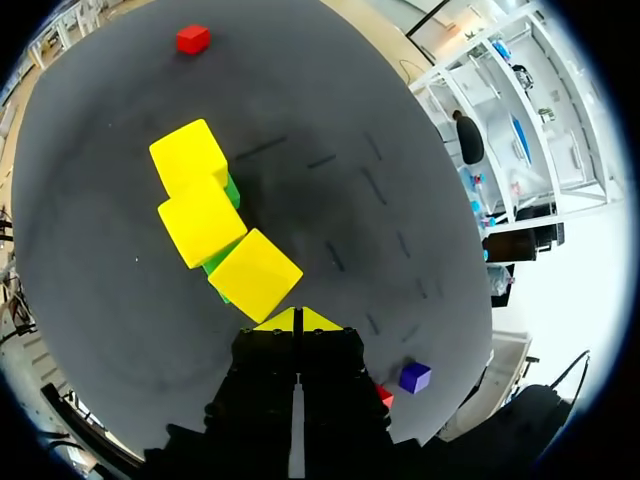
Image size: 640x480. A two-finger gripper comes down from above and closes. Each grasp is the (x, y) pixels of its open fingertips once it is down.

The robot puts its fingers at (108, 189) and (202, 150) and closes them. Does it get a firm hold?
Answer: No

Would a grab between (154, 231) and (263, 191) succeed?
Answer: Yes

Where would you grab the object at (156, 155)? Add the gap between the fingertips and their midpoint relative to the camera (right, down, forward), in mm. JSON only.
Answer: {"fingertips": [[171, 256], [264, 199]], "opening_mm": 62, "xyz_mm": [-48, -3, 109]}

